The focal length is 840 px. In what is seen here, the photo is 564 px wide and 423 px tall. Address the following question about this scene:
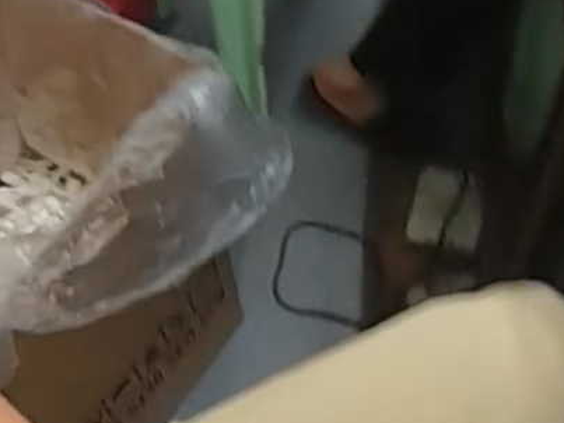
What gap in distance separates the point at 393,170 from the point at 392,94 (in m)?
0.105

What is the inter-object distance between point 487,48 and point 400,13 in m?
0.122

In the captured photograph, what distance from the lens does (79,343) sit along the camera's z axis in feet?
2.965

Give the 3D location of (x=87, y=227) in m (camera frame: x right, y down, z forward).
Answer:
(-0.149, 0.013, 0.672)

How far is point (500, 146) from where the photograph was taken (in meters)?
1.093

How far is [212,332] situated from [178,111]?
1.169 feet

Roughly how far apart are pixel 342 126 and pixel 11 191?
0.458m

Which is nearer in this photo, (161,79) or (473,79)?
(161,79)

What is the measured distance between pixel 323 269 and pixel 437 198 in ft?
0.643

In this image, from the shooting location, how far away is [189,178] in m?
0.753

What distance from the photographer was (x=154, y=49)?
806mm

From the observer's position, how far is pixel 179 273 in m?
0.727

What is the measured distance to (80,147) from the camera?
3.191 ft

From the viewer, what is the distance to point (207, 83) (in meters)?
0.772

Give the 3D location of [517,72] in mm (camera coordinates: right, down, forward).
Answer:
(293, -174, 1021)

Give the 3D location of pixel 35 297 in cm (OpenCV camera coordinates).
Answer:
(-17.9, 6.4, 64.2)

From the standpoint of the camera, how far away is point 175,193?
29.09 inches

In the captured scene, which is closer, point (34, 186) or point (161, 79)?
point (161, 79)

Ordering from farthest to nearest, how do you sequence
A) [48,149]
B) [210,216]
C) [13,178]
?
1. [13,178]
2. [48,149]
3. [210,216]

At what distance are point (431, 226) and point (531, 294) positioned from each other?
65.3 cm

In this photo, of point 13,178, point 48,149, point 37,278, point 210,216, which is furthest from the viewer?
point 13,178

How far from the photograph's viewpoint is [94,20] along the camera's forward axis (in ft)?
2.685

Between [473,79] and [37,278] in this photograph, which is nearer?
[37,278]
